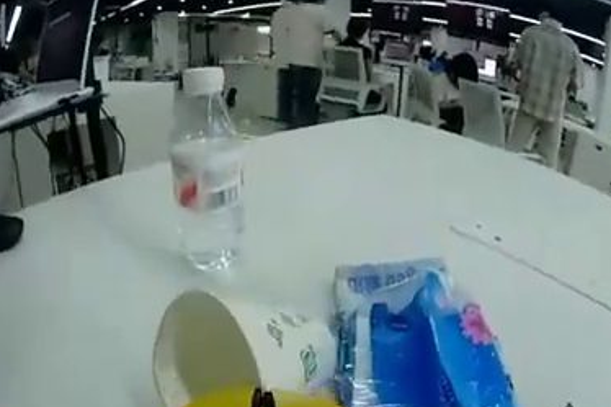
(1) From the camera's view, is it untrue that the blue plastic packet @ (x=425, y=386) is not to the left of the bottle @ (x=203, y=139)?
Solution: no
(2) If the blue plastic packet @ (x=425, y=386) is tapped gently on its right side as the camera sees it, so it shifts a bit, are the paper cup @ (x=218, y=344) and the blue plastic packet @ (x=425, y=386) closer together or further apart afterwards?
Solution: closer together
(3) When painting this scene from back to front, would the paper cup @ (x=218, y=344) be painted after the bottle @ (x=203, y=139)?
Solution: yes
(4) Does a band rising from the image's bottom edge touch the bottle @ (x=203, y=139) before it touches the paper cup @ (x=218, y=344)?
Solution: no
(5) If the goal is to get the bottle @ (x=203, y=139) farther from the photo's vertical midline, should I tap its right or left side?
Solution: right
